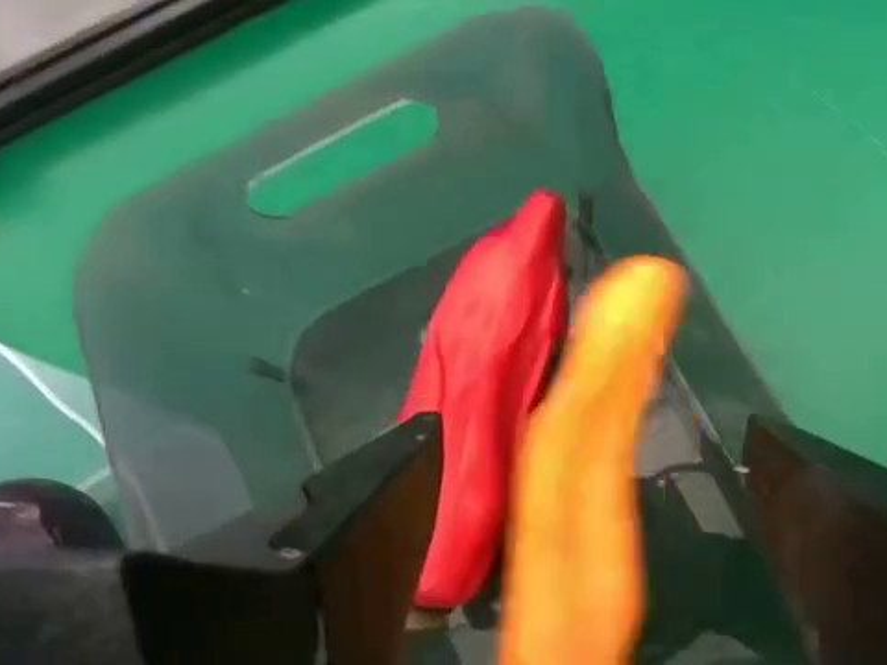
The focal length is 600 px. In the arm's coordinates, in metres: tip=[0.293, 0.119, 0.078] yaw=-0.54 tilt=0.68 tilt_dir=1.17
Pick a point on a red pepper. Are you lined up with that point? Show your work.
Red pepper: at (488, 399)
Going straight down, the gripper lands at: (580, 462)
Error right in the image ≈ -0.021 m
Error up in the image ≈ 0.016 m
Image right, in the arm's axes = (cos(yaw), sin(yaw)) = (cos(-0.54), sin(-0.54)) = (0.858, -0.514)
Image up, in the arm's axes = (-sin(yaw), cos(yaw)) = (0.514, 0.858)
Move = error right × image right + error up × image up = -0.021 × (0.858, -0.514) + 0.016 × (0.514, 0.858) = (-0.010, 0.025) m
New position = tip + move = (0.293, 0.119) + (-0.010, 0.025) = (0.283, 0.144) m
Distance to move = √((-0.010)² + 0.025²) = 0.027 m
Lined up (within 0.02 m)? 0.027 ≥ 0.02, so no
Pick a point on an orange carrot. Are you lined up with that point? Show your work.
Orange carrot: at (590, 460)
Going straight down, the gripper lands at: (580, 462)
Error right in the image ≈ 0.002 m
Error up in the image ≈ 0.000 m
Image right, in the arm's axes = (cos(yaw), sin(yaw)) = (cos(-0.54), sin(-0.54)) = (0.858, -0.514)
Image up, in the arm's axes = (-sin(yaw), cos(yaw)) = (0.514, 0.858)
Move = error right × image right + error up × image up = 0.002 × (0.858, -0.514) + 0.000 × (0.514, 0.858) = (0.002, -0.001) m
New position = tip + move = (0.293, 0.119) + (0.002, -0.001) = (0.295, 0.118) m
Distance to move = √(0.002² + (-0.001)²) = 0.002 m
Lined up (within 0.02 m)? 0.002 < 0.02, so yes
